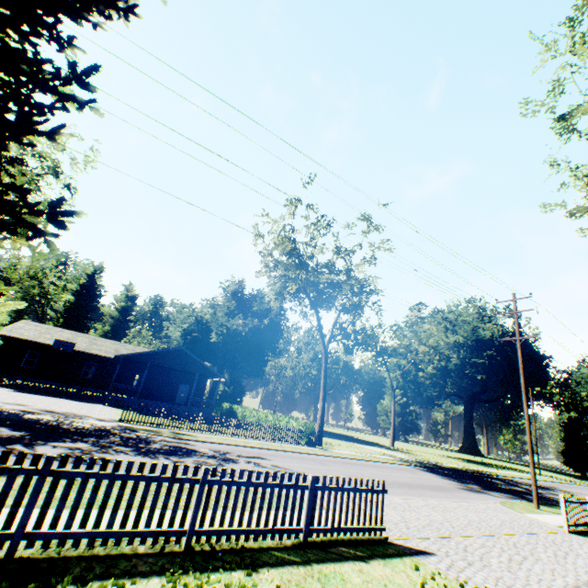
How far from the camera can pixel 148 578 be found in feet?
13.9

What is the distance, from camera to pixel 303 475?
669 centimetres

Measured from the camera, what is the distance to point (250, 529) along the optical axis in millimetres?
5824

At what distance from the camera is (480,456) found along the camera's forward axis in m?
67.3

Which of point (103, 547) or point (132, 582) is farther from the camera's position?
point (103, 547)

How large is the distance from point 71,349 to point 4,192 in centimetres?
3166

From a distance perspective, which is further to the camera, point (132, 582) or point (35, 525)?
point (35, 525)

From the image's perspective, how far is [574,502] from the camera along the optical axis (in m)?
12.5

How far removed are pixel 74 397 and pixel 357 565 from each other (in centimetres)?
3380

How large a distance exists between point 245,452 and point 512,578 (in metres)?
12.5

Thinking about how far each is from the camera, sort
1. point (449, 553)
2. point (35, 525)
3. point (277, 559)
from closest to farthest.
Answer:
point (35, 525)
point (277, 559)
point (449, 553)

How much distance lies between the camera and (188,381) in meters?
35.7

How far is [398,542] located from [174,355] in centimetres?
2805

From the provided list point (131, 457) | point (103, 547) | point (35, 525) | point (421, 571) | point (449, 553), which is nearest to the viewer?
point (35, 525)

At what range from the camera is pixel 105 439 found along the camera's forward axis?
1276 cm

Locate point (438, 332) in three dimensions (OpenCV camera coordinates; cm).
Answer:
(3531, 931, 7175)

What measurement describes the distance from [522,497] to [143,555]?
23.4 metres

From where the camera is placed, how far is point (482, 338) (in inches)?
2598

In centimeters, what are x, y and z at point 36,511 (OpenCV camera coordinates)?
(-469, 396, 536)

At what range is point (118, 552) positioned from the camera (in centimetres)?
474

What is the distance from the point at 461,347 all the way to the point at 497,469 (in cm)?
2654

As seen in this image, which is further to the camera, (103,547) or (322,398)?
(322,398)

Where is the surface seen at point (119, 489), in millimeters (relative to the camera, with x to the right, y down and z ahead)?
(-2947, 3305, 4977)
